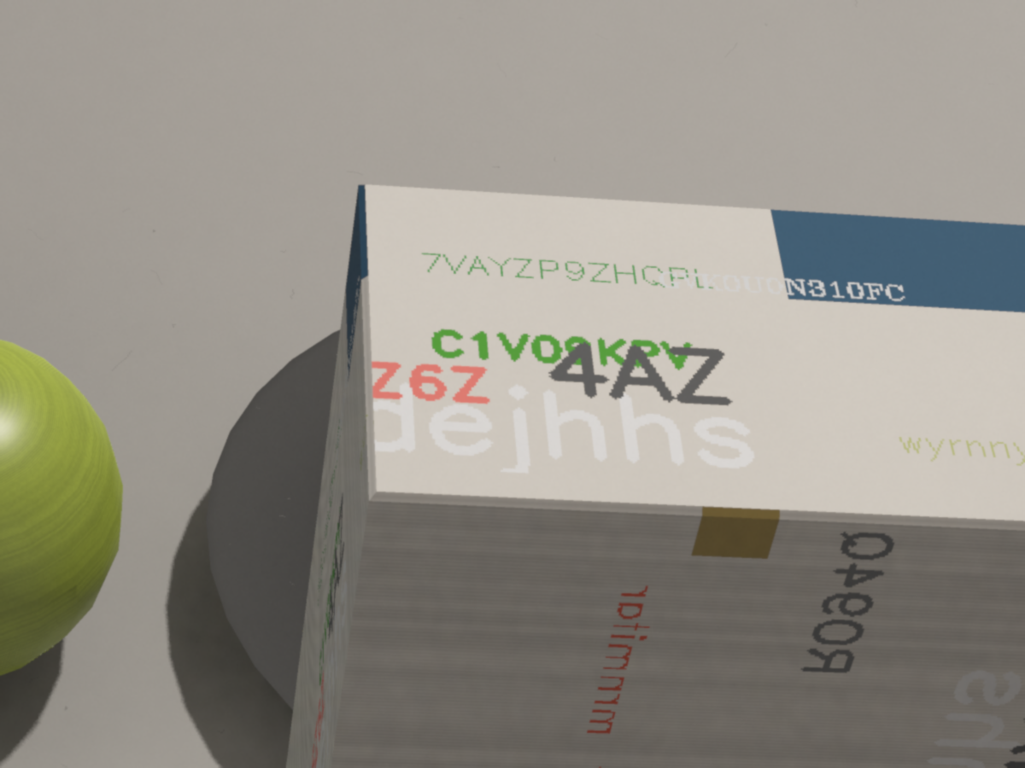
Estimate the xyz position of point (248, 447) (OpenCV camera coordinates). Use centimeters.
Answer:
(-6.5, 1.6, 65.9)

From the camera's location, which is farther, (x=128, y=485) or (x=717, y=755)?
(x=128, y=485)

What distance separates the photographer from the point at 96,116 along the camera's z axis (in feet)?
2.53

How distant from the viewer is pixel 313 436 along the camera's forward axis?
2.207ft

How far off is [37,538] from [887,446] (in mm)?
301

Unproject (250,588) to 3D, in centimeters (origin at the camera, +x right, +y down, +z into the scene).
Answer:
(-6.2, 4.8, 62.9)

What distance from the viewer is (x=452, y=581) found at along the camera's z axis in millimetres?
312

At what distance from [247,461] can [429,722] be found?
1.089 ft

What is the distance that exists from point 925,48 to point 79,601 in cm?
37.6

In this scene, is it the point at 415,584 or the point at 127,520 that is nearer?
the point at 415,584

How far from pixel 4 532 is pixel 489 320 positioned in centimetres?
27.5

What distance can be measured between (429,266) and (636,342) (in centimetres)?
2.7

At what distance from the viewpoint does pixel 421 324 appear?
0.32 metres

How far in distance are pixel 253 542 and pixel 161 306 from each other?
103 millimetres

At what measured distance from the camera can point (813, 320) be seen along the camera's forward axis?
1.088 feet

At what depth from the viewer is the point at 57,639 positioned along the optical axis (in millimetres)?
603

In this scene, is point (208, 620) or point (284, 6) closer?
point (208, 620)

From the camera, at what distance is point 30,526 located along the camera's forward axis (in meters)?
0.58

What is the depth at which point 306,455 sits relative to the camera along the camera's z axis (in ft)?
2.19

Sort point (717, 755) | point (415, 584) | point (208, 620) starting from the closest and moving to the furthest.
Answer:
point (415, 584)
point (717, 755)
point (208, 620)

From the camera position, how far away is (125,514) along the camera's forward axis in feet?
2.18

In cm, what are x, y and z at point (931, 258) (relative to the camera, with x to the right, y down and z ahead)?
(5.4, -1.6, 34.3)

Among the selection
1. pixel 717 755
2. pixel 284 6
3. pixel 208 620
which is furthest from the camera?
pixel 284 6
